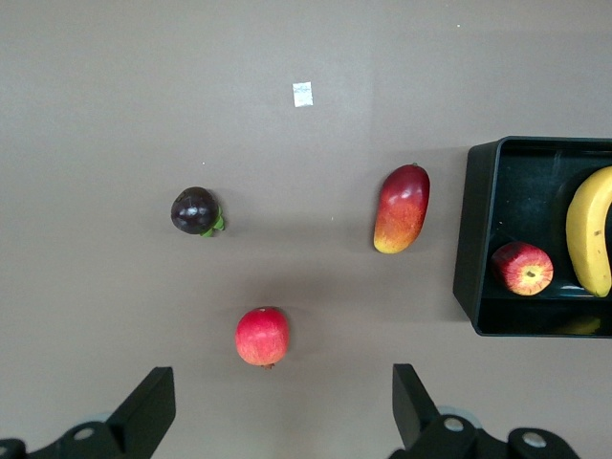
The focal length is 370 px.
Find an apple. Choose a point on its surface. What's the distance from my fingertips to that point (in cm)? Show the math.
Where the fingertips would meet: at (285, 373), depth: about 16.4 cm
Apple: at (523, 269), depth: about 47.3 cm
Ahead = object depth - fingertip depth = 47.3 - 16.4 = 30.9 cm
Right of the fingertips: about 28.6 cm
Down from the fingertips: about -1.7 cm
Total distance = sqrt(ahead^2 + right^2 + down^2) = sqrt(30.9^2 + 28.6^2 + (-1.7)^2) = 42.1 cm
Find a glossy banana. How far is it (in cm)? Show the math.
Position in the image: (590, 230)
Edges: (588, 177), (588, 292)
Apparent span = 292 - 177 = 115 px
True span: about 16.1 cm
Depth = focal length * true span / apparent span = 370 * 16.1 / 115 = 51.8 cm
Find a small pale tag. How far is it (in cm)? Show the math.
Position in the image: (303, 94)
Edges: (301, 82), (304, 106)
Apparent span = sqrt((304 - 301)^2 + (106 - 82)^2) = 24 px
True span: about 3.0 cm
Depth = focal length * true span / apparent span = 370 * 3.0 / 24 = 46.2 cm
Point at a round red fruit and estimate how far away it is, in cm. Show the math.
Position in the image: (263, 335)
Edges: (262, 307), (262, 366)
Apparent span = 366 - 307 = 59 px
True span: about 8.0 cm
Depth = focal length * true span / apparent span = 370 * 8.0 / 59 = 50.2 cm
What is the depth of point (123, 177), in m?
0.51
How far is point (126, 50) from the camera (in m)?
0.47
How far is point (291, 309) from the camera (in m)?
0.55
